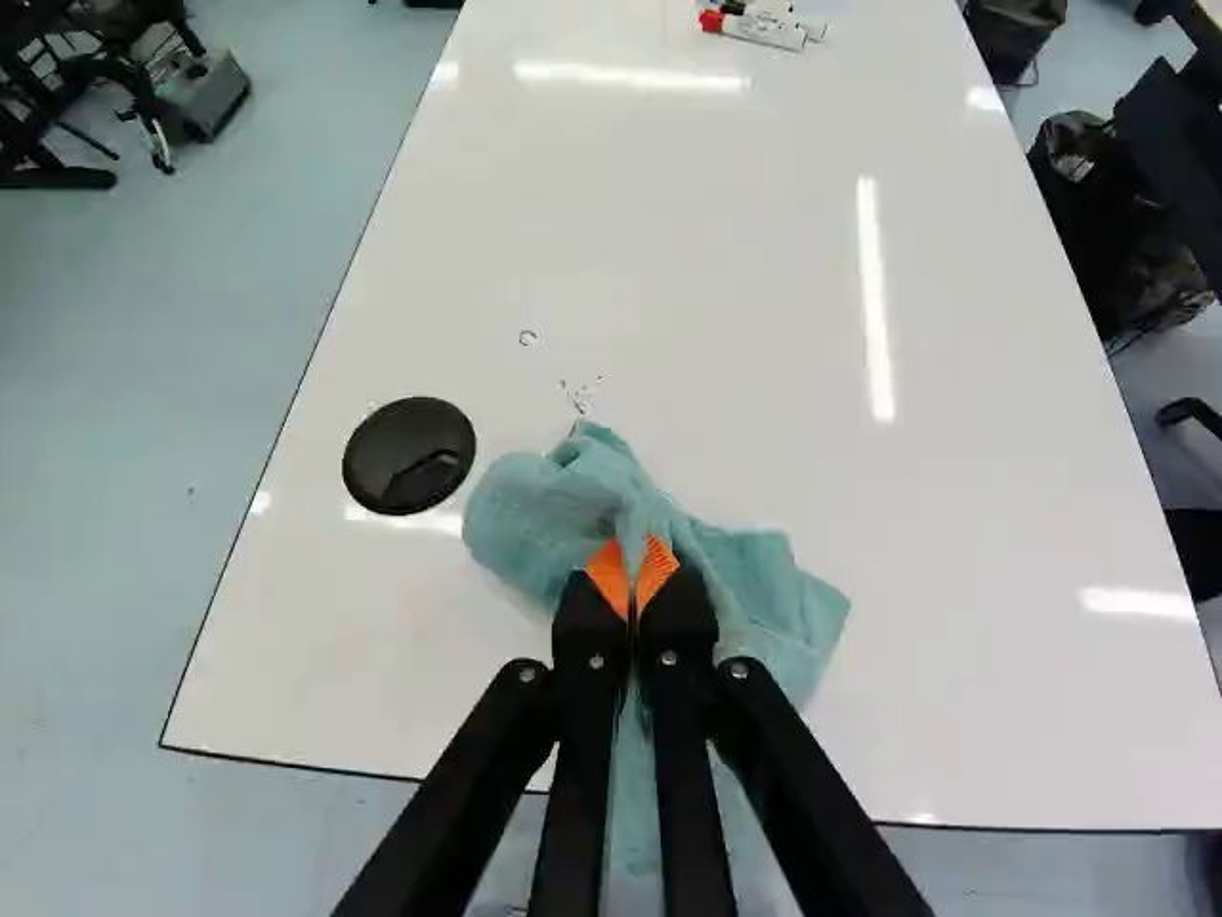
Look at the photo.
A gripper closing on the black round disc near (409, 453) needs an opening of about 0.089 m.
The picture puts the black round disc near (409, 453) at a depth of 0.310 m.
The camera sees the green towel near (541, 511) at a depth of 0.184 m.
